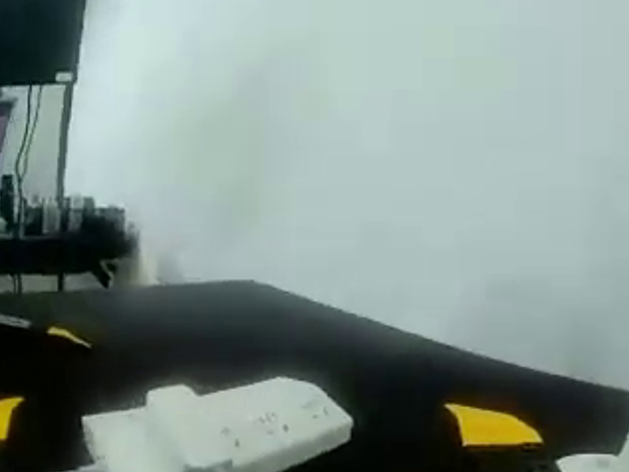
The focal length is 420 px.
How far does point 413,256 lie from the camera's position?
2.209 feet

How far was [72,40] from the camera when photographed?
0.55 meters

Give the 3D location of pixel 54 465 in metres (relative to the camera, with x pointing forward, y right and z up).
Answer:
(0.231, -0.181, -0.174)

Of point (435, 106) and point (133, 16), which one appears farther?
point (133, 16)

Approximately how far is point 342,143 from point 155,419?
0.64m

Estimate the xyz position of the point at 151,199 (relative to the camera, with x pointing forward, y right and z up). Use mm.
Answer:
(1344, -548, 124)

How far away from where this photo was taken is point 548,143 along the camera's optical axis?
50.8 cm

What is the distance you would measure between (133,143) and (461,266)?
129.5cm

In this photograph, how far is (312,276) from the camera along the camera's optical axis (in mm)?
835

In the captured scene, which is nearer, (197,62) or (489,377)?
(489,377)

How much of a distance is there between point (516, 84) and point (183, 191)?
0.95 meters

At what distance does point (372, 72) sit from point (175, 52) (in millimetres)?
809

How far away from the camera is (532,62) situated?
0.51 meters

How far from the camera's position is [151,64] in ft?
4.42

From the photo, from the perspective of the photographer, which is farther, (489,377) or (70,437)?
(489,377)

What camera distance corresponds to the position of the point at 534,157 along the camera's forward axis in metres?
0.52

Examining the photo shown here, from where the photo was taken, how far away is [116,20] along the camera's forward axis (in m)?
1.66

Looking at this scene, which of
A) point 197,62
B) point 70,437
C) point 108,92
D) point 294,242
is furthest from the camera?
point 108,92

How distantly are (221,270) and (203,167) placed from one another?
0.945 ft

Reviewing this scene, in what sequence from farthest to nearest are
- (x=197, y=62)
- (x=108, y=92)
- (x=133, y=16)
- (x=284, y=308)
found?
1. (x=108, y=92)
2. (x=133, y=16)
3. (x=197, y=62)
4. (x=284, y=308)

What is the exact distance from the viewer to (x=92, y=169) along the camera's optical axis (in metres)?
1.84

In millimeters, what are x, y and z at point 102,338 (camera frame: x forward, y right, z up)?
(492, -275, -139)

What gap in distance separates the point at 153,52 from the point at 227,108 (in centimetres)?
57.9
